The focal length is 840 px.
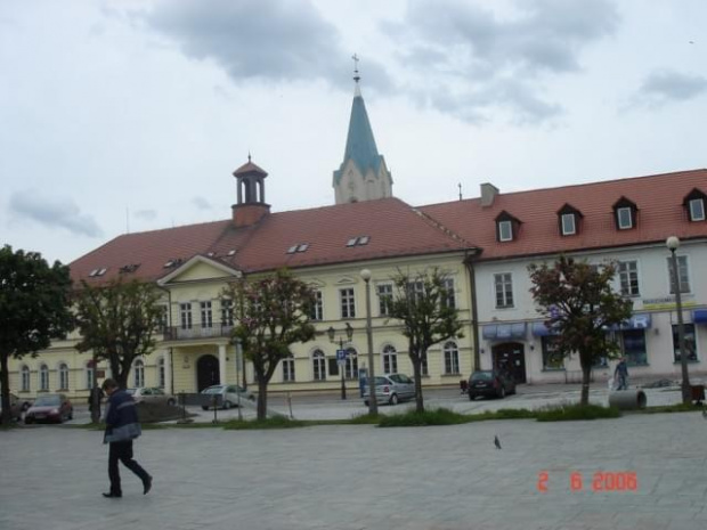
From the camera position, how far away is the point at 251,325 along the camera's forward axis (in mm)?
28594

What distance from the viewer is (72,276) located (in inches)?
2393

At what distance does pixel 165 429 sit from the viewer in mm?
29219

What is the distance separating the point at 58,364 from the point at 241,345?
36.1m

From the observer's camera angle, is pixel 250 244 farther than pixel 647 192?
Yes

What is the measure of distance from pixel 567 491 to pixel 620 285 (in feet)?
116

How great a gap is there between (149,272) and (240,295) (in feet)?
99.9

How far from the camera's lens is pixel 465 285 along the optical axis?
1873 inches

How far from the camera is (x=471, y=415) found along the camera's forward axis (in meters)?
24.7

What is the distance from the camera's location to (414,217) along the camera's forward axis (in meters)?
51.3

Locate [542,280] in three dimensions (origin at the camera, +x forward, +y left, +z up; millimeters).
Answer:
(24062, -5390, -456)

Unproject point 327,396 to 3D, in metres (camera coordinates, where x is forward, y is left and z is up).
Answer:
(49.41, 1.50, -7.69)

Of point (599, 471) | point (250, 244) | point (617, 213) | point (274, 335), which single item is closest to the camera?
point (599, 471)

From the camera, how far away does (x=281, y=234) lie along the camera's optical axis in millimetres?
55812

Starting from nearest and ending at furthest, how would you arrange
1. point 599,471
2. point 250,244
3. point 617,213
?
point 599,471, point 617,213, point 250,244

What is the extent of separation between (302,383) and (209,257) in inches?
401

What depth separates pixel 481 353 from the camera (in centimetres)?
4700

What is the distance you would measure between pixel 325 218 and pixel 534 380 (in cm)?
1791

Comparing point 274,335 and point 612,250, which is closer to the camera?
point 274,335

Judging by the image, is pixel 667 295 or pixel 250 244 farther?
pixel 250 244

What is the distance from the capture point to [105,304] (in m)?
34.5

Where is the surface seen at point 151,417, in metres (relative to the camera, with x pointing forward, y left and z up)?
(33.09, 7.95, -6.00)

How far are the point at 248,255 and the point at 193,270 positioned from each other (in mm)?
3724
